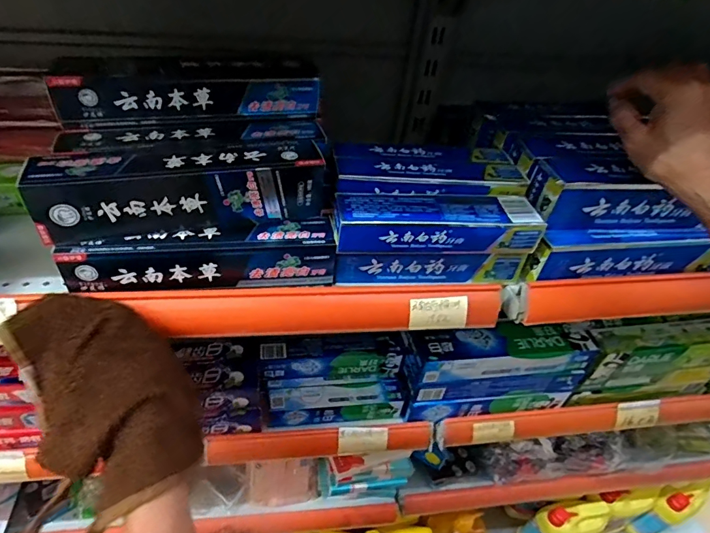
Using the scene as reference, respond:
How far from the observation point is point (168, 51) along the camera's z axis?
545 mm

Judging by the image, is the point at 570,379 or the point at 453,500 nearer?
the point at 570,379

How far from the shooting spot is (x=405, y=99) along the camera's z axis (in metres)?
0.649

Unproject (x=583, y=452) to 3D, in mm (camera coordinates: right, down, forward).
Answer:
(442, 362, 875)

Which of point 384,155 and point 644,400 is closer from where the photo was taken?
point 384,155

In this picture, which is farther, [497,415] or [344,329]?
[497,415]

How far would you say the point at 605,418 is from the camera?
2.270ft

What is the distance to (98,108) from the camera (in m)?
0.358

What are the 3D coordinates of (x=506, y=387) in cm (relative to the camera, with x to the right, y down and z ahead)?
(20.9, 16.9, 61.7)

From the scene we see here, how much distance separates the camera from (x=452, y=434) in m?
0.626

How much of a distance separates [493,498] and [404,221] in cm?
72.2

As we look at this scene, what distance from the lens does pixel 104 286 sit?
355mm

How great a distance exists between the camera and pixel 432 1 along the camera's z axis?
21.54 inches

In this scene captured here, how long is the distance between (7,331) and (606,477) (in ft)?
3.359

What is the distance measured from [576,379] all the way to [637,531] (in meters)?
0.838

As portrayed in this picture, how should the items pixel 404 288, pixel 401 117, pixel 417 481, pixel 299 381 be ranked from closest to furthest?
pixel 404 288 < pixel 299 381 < pixel 401 117 < pixel 417 481

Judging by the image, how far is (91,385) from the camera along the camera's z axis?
0.302 metres

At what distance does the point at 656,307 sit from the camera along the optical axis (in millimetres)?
474

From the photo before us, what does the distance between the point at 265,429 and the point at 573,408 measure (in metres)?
0.457

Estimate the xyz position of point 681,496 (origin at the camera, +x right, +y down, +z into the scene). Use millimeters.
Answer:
(765, 541, 1074)

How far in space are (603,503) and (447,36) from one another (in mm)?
1057

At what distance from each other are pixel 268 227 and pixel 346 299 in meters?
0.098

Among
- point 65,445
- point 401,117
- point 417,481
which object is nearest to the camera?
point 65,445
